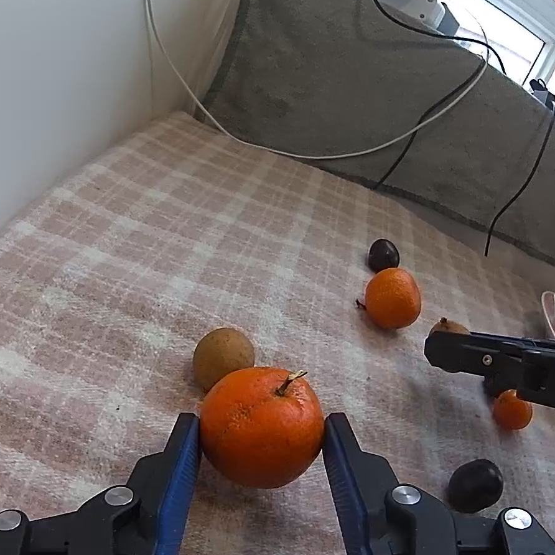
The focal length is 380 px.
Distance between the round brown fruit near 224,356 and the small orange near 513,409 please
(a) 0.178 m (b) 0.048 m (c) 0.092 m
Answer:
(a)
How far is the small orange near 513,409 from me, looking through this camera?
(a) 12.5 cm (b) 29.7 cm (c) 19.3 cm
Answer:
(c)
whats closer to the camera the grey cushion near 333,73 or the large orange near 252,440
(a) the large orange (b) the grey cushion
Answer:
(a)
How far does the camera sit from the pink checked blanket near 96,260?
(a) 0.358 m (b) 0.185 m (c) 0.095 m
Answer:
(b)
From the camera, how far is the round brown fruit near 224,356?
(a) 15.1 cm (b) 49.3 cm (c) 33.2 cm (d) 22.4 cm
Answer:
(a)
